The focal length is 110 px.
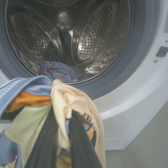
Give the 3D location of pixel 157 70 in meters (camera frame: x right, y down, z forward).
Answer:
(0.177, -0.033, 0.306)

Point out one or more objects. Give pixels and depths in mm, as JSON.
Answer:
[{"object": "steel drum", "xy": [66, 35], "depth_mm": 509}]

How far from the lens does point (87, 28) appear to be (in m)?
0.510

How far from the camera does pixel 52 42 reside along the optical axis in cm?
52.4

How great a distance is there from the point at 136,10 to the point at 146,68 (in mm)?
134

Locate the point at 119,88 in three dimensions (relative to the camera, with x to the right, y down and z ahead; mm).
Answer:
(92, 12, 325)

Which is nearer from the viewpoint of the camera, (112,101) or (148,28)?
(148,28)

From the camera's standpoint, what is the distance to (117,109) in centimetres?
35.6

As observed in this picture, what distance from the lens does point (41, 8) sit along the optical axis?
0.416 meters

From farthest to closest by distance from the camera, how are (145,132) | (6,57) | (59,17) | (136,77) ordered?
1. (145,132)
2. (59,17)
3. (136,77)
4. (6,57)

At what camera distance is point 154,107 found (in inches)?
14.68

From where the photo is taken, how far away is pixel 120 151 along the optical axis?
54.9 centimetres

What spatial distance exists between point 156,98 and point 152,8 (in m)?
0.229

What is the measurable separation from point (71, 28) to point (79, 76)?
21.6cm

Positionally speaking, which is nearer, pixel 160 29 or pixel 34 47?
pixel 160 29

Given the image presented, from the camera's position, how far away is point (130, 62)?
0.280 metres

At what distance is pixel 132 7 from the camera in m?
0.241

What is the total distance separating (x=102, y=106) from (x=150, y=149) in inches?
16.88
